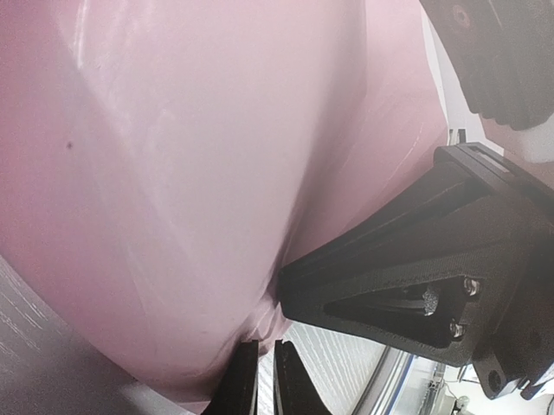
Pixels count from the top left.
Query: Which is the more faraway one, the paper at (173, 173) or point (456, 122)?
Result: Point (456, 122).
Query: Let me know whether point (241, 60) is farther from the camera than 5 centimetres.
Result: Yep.
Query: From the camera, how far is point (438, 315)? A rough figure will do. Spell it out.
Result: Nine centimetres.
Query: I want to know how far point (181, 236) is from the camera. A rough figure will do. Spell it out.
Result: Eight centimetres.
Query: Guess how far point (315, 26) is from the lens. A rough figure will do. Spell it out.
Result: Twelve centimetres.
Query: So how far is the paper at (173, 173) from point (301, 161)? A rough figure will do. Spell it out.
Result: Six centimetres.
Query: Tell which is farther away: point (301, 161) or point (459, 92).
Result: Point (459, 92).
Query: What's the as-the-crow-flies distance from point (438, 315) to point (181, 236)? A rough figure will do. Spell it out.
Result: Nine centimetres.
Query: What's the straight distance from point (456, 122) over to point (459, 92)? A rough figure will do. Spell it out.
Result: Six centimetres.
